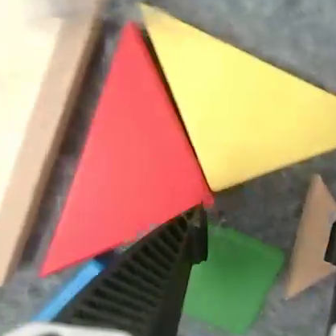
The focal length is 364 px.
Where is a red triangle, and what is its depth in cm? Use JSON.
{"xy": [127, 168], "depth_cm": 12.8}
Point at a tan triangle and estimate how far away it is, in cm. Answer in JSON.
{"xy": [311, 235], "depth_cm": 13.4}
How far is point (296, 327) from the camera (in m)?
0.148
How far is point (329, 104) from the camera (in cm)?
12.8
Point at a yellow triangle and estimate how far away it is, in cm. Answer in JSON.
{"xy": [243, 111], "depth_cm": 12.9}
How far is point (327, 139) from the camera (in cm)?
12.9
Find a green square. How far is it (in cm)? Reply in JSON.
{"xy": [231, 276], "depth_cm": 13.3}
